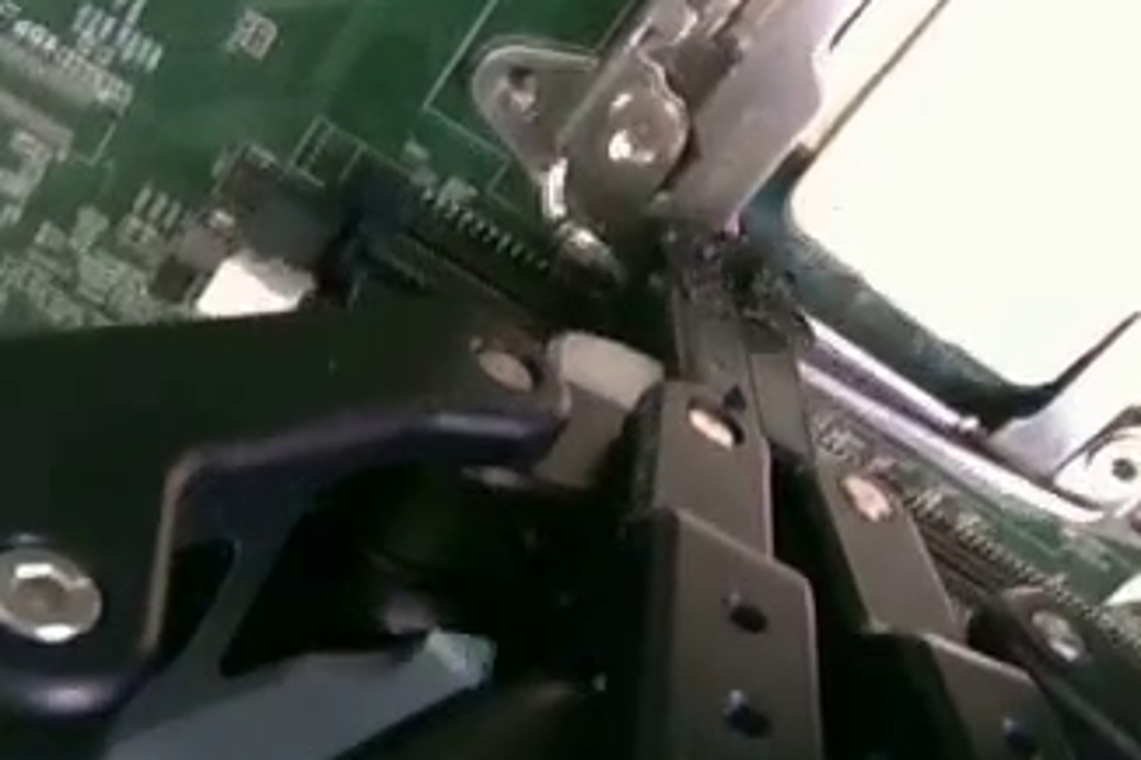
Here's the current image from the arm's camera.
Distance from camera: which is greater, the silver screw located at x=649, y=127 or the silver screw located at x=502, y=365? silver screw located at x=649, y=127
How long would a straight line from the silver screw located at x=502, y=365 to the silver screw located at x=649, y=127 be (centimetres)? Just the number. 4.0
